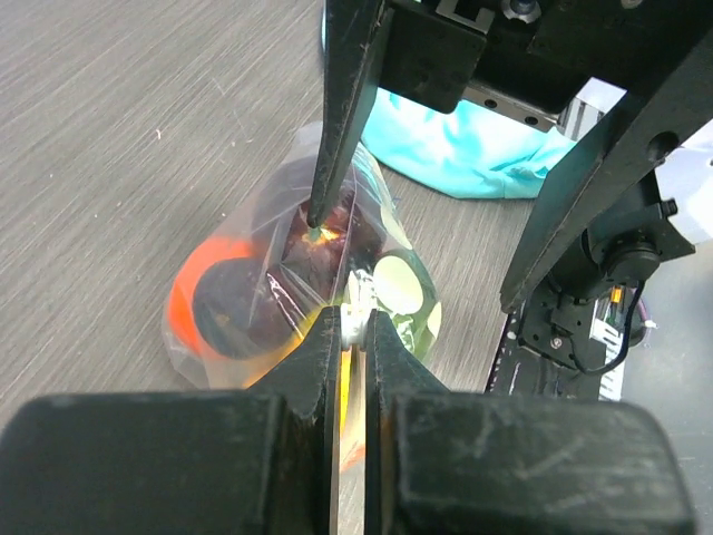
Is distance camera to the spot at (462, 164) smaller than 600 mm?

yes

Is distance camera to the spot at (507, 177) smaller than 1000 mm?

yes

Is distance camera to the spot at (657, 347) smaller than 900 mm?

yes

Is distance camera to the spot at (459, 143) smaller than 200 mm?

no

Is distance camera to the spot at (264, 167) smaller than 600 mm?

yes

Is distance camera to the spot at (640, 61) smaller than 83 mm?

no

